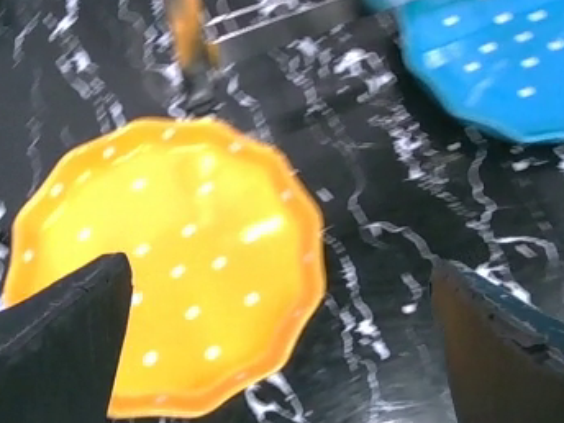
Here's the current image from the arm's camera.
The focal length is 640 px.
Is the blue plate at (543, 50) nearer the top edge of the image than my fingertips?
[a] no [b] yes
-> [b] yes
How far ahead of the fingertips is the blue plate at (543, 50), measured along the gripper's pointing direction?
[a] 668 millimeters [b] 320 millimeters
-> [b] 320 millimeters
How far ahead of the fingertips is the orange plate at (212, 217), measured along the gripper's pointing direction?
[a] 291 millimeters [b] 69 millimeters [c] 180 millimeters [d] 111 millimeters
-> [c] 180 millimeters
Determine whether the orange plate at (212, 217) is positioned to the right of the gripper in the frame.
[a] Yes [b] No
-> [b] No
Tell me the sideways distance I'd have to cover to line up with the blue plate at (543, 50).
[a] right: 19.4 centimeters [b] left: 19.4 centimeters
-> [a] right: 19.4 centimeters
